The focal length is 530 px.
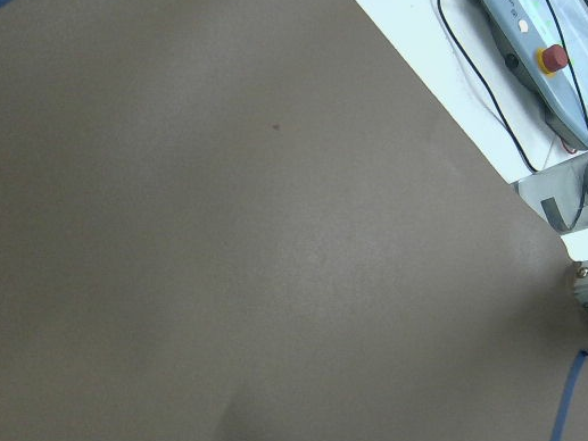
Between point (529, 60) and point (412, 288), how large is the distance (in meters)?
0.410

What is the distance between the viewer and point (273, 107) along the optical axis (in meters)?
0.285

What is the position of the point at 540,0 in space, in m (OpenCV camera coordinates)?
(0.297, -0.265, 0.634)

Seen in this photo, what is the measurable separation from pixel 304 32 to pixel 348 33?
0.035 metres

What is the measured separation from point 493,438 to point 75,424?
240mm

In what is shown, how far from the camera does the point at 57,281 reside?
0.678ft

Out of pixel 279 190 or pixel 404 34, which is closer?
pixel 279 190

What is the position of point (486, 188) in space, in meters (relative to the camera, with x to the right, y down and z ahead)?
(0.136, -0.023, 0.369)

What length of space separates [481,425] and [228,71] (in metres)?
0.250

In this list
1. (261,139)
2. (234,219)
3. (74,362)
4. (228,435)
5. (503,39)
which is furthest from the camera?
(503,39)

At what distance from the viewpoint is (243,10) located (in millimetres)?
290

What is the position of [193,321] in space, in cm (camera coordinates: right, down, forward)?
(-4.4, 4.4, 23.2)

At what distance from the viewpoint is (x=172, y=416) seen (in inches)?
8.51

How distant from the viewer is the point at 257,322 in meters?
0.248

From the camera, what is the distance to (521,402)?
33.5 centimetres

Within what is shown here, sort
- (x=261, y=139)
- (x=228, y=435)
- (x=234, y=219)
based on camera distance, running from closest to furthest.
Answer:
(x=228, y=435)
(x=234, y=219)
(x=261, y=139)

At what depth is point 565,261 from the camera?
40.1cm

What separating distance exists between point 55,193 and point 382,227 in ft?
0.566

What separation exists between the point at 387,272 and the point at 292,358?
8.0cm

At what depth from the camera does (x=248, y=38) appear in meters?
0.287

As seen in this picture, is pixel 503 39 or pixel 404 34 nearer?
pixel 404 34

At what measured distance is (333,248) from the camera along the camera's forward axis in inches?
11.13

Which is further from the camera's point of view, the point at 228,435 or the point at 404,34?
the point at 404,34
